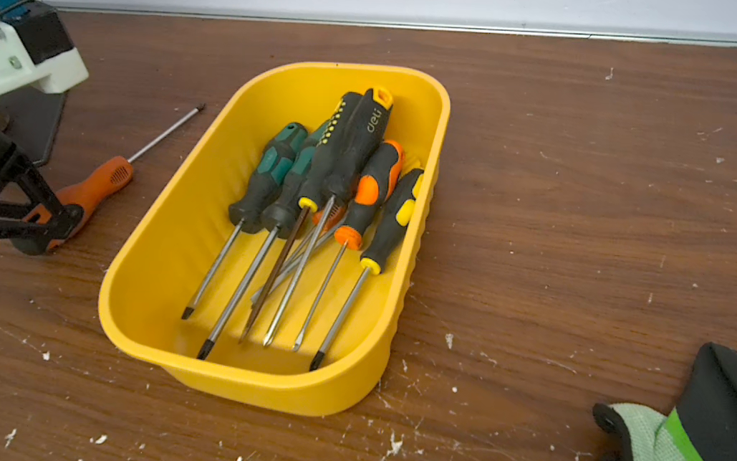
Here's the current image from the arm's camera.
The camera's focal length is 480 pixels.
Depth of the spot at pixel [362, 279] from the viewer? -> 32.6 cm
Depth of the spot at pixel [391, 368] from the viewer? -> 29.2 cm
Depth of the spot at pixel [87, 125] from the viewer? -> 52.5 cm
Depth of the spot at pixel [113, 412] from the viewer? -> 30.1 cm
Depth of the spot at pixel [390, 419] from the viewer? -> 27.2 cm
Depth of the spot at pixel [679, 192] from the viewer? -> 35.2 cm
